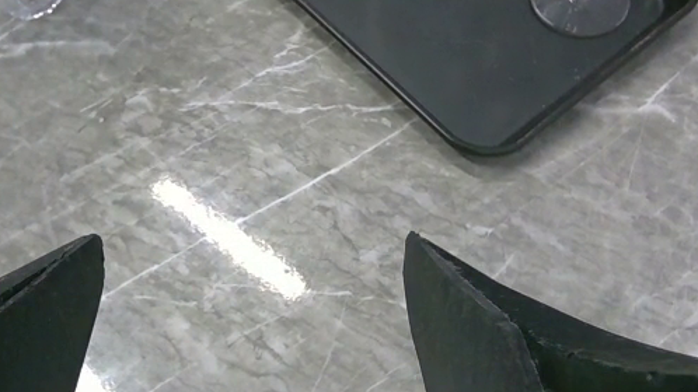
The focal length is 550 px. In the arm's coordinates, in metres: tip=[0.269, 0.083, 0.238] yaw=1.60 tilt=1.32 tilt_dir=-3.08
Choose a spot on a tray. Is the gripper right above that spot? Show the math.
Tray: at (442, 21)
Spot straight below the gripper: (315, 361)
Offset right in the picture ~ 0.113 m
Offset up in the picture ~ 0.265 m
Picture right, in the arm's axes = (cos(yaw), sin(yaw)) = (cos(1.60), sin(1.60)) = (-0.029, 1.000)
Picture up, in the arm's axes = (-sin(yaw), cos(yaw)) = (-1.000, -0.029)
Move = offset right * picture right + offset up * picture up = 0.113 * (-0.029, 1.000) + 0.265 * (-1.000, -0.029) = (-0.268, 0.105) m
Target = tip + move = (0.269, 0.083) + (-0.268, 0.105) = (0.001, 0.188) m
Length of the move = sqrt((-0.268)**2 + 0.105**2) = 0.288 m
Lined up (within 0.02 m)? 0.288 >= 0.02, so no
